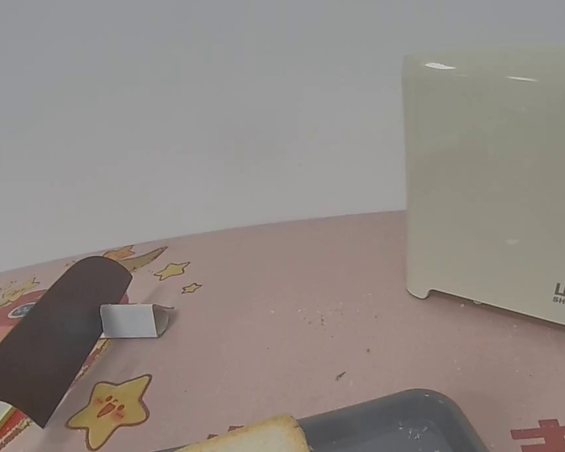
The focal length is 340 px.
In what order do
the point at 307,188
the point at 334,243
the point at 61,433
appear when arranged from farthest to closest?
the point at 307,188 → the point at 334,243 → the point at 61,433

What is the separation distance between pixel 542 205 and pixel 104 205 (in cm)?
54.0

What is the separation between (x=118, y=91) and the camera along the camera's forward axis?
17.35 inches

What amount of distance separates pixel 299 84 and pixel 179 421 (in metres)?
0.36

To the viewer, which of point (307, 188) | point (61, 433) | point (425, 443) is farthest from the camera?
point (307, 188)

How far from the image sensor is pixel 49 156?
0.50 m

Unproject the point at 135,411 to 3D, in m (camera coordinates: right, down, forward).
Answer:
(-0.090, 0.106, 0.174)

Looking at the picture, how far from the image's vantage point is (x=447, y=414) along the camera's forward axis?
0.12 metres

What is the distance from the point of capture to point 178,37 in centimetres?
40.3

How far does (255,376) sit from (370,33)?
36.2 cm

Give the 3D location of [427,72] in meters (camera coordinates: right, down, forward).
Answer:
(0.077, -0.088, 0.180)

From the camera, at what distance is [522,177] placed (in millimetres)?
159

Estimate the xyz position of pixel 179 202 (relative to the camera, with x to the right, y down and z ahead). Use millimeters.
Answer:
(-142, -36, 478)

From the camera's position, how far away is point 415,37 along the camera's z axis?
348 millimetres

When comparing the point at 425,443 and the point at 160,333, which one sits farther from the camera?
the point at 160,333

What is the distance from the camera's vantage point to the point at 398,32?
1.149 ft

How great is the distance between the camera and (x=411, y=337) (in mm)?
193

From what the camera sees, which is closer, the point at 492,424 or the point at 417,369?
the point at 492,424

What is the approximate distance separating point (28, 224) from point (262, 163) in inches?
18.06

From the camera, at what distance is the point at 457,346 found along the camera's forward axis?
17.6 cm

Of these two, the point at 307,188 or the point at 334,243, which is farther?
the point at 307,188

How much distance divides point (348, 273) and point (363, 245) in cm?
5.8

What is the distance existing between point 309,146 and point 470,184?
0.26m
